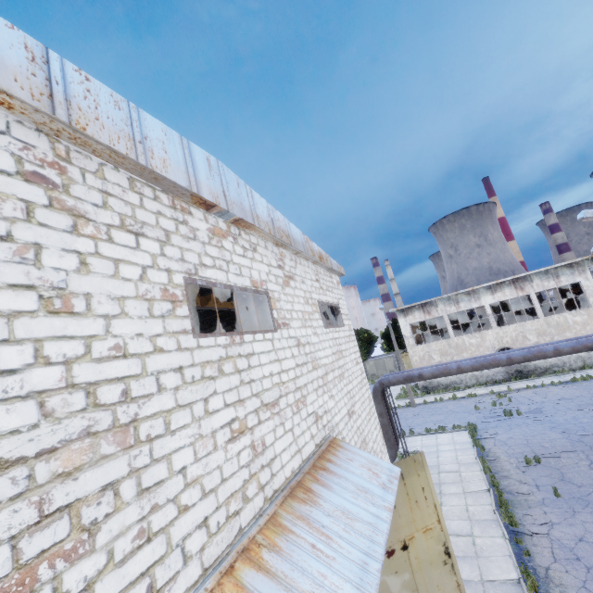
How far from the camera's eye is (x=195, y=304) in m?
11.7

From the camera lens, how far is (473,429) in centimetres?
1964

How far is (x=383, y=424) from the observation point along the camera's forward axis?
53.2 ft

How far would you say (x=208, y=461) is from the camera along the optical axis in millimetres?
4238

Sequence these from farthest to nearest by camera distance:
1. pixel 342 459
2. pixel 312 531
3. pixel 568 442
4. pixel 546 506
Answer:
1. pixel 568 442
2. pixel 546 506
3. pixel 342 459
4. pixel 312 531

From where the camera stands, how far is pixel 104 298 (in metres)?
3.56

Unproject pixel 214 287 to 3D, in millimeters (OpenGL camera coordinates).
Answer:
(-1566, 168, -5664)

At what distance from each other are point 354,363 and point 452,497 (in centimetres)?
763

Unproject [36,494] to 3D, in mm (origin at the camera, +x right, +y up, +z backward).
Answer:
(-2203, -1677, -2514)

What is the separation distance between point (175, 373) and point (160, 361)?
0.97 feet

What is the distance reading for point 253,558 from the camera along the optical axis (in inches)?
161

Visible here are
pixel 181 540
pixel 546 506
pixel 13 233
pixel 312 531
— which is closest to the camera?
pixel 13 233

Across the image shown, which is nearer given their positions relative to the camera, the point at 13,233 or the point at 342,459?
the point at 13,233

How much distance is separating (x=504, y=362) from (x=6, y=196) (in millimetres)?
17585

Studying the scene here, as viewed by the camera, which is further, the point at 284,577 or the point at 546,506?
the point at 546,506

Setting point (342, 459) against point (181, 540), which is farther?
point (342, 459)

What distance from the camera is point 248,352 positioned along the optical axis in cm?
593

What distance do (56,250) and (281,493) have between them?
17.2 ft

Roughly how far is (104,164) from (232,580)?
5732 millimetres

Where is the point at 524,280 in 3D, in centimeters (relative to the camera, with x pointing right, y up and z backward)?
(2316, 164, -3006)

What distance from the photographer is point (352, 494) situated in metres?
5.99

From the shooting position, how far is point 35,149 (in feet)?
11.0

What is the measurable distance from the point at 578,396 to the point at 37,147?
3100 cm
